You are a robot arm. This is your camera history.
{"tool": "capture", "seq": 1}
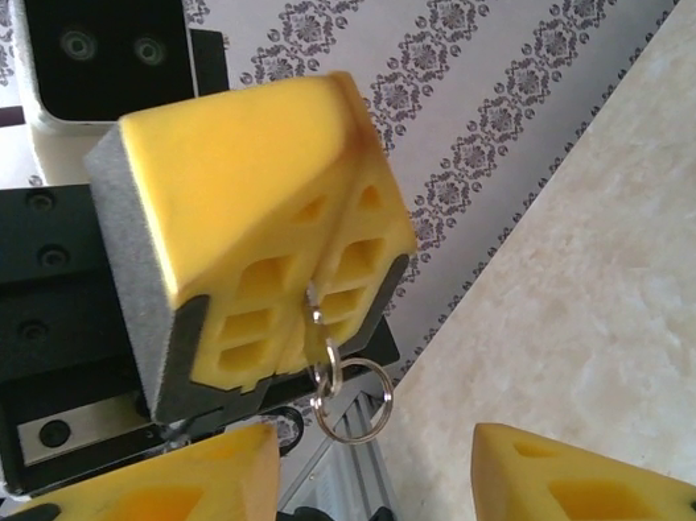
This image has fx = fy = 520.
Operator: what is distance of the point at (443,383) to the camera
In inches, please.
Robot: 23.4
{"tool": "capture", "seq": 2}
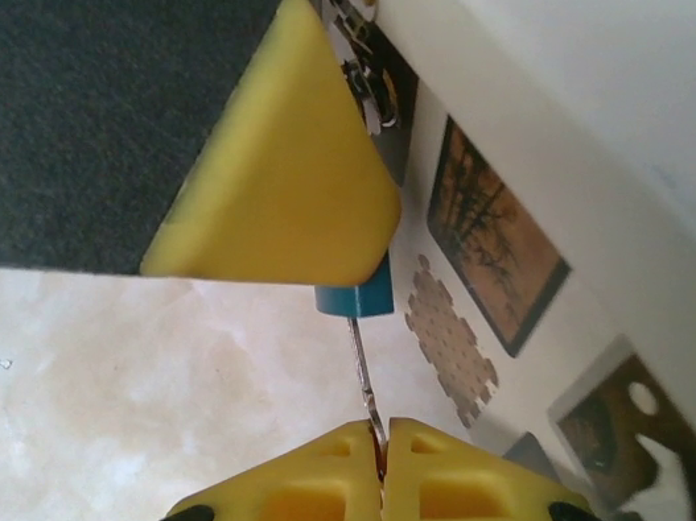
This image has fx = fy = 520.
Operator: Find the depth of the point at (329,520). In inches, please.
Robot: 2.9
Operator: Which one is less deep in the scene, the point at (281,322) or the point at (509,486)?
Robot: point at (509,486)
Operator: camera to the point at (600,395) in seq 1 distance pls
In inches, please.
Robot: 15.8
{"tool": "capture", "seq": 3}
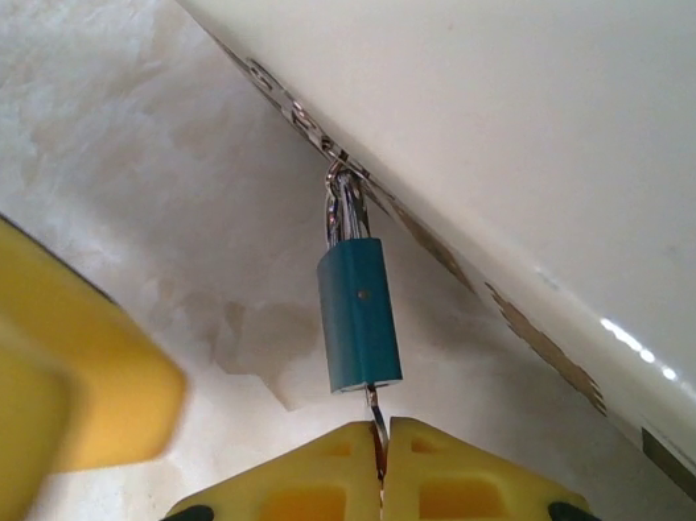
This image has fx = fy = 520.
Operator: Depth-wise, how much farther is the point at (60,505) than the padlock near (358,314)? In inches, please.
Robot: 3.2
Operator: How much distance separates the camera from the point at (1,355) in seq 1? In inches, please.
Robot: 4.5
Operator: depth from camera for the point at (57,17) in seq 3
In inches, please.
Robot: 15.1
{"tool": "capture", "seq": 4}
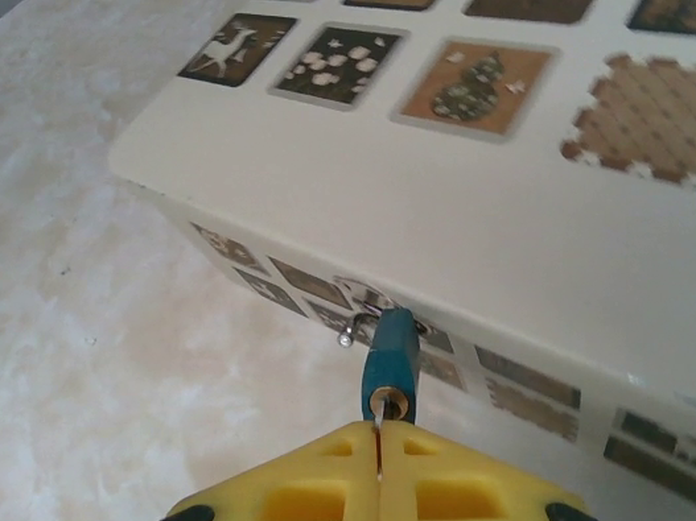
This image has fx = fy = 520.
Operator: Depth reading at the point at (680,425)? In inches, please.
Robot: 3.8
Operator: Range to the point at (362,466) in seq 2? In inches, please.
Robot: 2.9
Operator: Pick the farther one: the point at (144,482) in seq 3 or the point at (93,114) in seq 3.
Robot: point at (93,114) in seq 3
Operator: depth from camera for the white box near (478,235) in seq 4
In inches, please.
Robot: 4.8
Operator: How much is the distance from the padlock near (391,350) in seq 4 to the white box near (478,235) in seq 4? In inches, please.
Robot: 1.4
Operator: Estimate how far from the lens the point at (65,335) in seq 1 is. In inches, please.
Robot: 4.8
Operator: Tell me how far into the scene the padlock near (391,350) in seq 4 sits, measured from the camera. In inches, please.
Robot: 4.1
